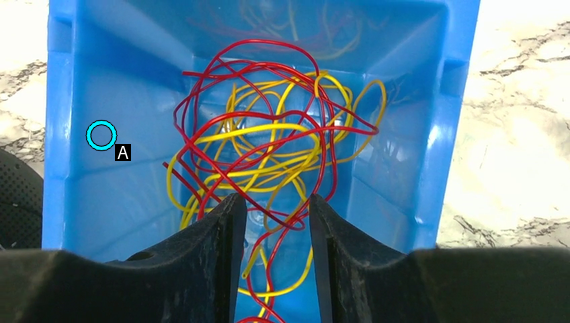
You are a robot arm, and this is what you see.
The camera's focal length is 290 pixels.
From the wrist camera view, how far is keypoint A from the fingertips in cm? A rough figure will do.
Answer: 8cm.
